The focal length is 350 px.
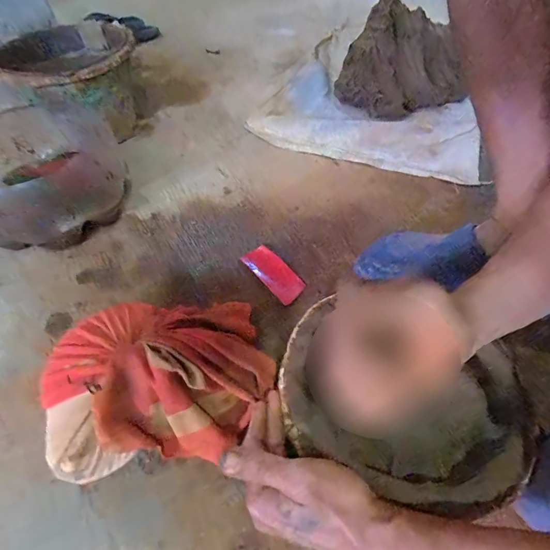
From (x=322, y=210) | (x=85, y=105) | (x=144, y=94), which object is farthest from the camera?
(x=144, y=94)

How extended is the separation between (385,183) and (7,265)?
61.8 centimetres

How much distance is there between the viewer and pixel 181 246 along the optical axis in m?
0.54

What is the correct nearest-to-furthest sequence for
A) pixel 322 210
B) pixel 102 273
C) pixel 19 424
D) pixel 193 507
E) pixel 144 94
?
pixel 193 507, pixel 19 424, pixel 102 273, pixel 322 210, pixel 144 94

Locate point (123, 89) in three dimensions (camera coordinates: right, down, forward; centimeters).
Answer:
(-28.3, -34.6, 65.1)

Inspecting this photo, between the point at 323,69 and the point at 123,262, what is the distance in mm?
709

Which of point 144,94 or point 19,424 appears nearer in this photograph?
point 19,424

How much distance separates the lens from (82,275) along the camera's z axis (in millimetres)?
501

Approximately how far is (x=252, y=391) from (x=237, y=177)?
40.9cm

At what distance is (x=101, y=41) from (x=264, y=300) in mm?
701

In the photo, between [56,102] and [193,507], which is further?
[56,102]

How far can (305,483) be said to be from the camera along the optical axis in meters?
0.25

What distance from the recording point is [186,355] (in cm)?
33.7

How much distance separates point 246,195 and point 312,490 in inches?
18.71

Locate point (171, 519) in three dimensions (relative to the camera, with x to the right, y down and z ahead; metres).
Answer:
(-0.096, 0.227, 0.324)

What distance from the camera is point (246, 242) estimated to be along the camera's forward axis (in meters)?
0.54

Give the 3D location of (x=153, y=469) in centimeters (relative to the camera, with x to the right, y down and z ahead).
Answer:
(-12.1, 19.4, 34.8)

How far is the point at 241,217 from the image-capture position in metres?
0.57

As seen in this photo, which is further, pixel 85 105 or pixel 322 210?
pixel 85 105

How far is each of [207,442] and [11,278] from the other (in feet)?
1.31

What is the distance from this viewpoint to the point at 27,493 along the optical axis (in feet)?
1.10

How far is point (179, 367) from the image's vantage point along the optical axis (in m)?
0.33

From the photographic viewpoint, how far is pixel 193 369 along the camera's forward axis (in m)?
0.33
